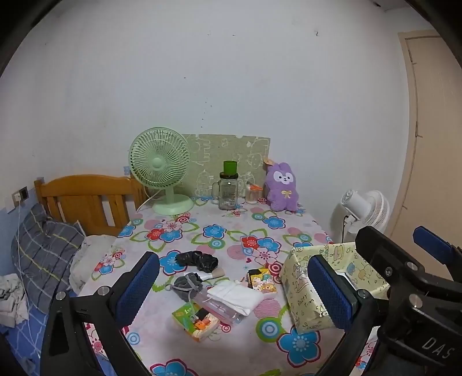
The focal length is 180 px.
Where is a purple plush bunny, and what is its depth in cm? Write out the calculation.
Position in the image: (281, 186)
Opposite edges: (265, 187), (296, 186)
Apparent size = √((296 − 265)² + (187 − 186)²) = 31 px
Real size ≈ 13.0 cm
Depth = focal length × real size ÷ apparent size = 180 × 13.0 ÷ 31 = 75.5 cm
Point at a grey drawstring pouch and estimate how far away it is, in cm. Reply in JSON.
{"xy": [187, 285], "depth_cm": 31.7}
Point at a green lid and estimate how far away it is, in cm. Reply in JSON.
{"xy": [230, 167], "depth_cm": 64.8}
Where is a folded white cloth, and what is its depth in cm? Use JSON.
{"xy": [235, 296], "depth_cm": 27.9}
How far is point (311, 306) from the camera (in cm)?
21.6
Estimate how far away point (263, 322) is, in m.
0.28
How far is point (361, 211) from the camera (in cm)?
71.5
